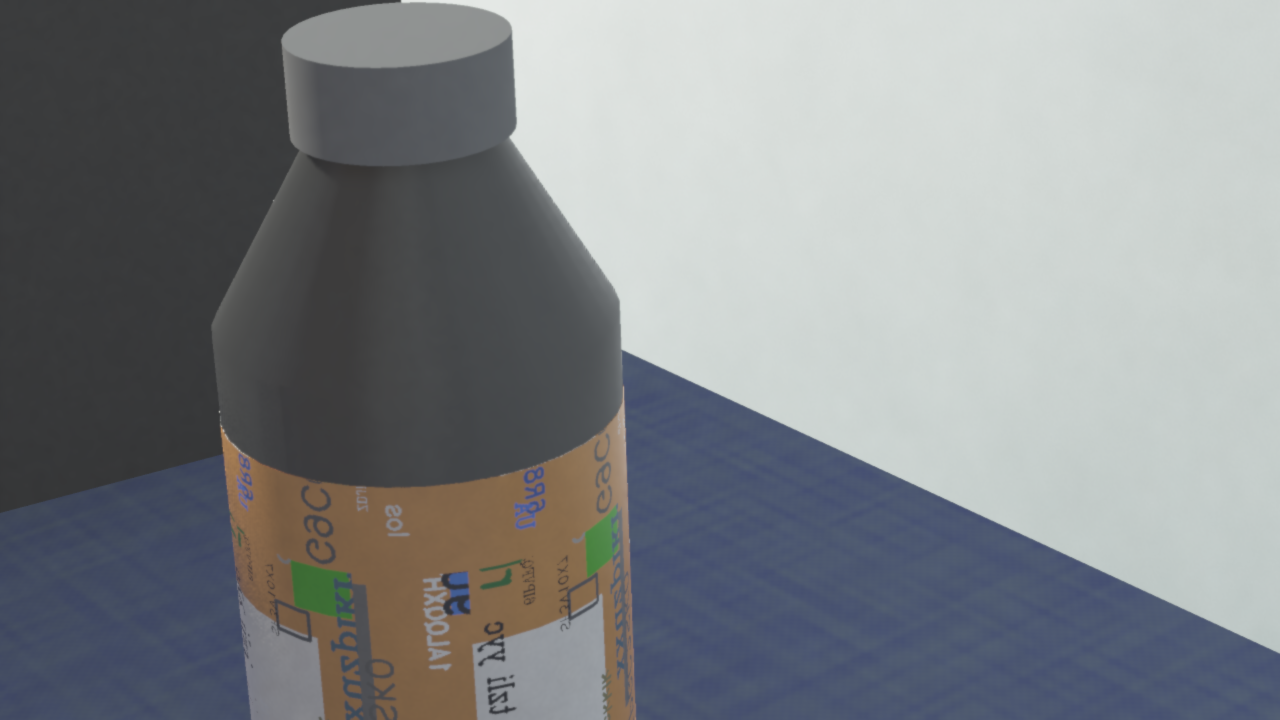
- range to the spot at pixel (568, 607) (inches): 14
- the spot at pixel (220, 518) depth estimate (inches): 20
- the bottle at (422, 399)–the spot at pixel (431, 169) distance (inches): 1
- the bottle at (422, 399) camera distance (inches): 13
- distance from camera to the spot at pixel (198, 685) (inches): 17
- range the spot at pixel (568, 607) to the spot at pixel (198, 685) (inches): 4
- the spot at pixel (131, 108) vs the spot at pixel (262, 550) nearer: spot at pixel (262, 550)
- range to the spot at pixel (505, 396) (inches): 13
